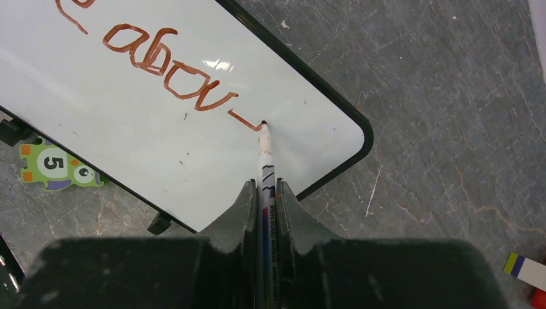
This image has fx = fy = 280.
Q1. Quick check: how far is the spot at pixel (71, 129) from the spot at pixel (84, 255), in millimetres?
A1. 256 millimetres.

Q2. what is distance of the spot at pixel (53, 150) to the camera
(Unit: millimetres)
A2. 259 millimetres.

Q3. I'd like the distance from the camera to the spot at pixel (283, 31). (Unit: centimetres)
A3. 31.5 centimetres.

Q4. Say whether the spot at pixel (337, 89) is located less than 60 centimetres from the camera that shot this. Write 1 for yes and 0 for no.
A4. 1

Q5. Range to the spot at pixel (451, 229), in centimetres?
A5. 38.8 centimetres.

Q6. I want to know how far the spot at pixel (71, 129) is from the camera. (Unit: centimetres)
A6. 23.8 centimetres.

